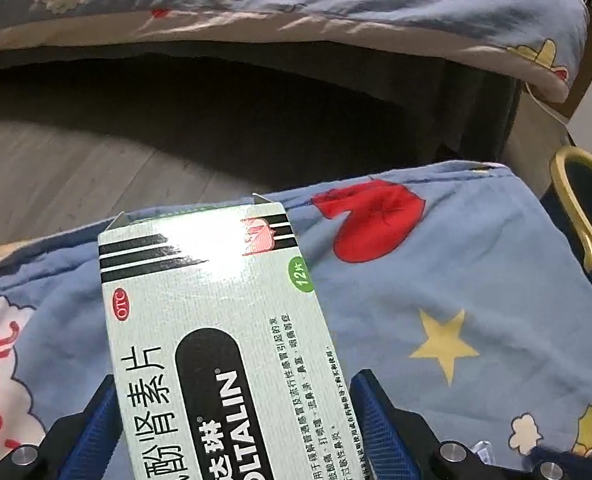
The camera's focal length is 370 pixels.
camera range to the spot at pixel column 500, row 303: 24.9 centimeters.
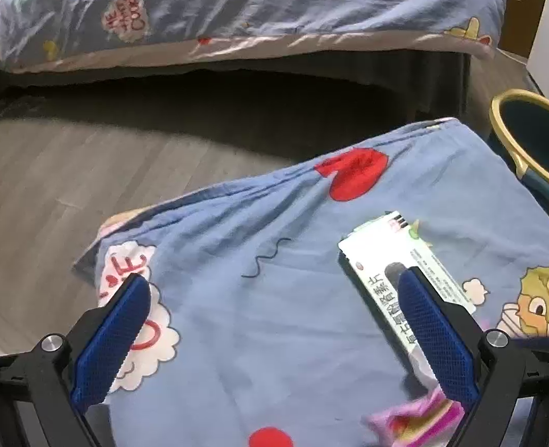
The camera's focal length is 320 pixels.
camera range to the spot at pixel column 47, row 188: 70.0 centimeters.
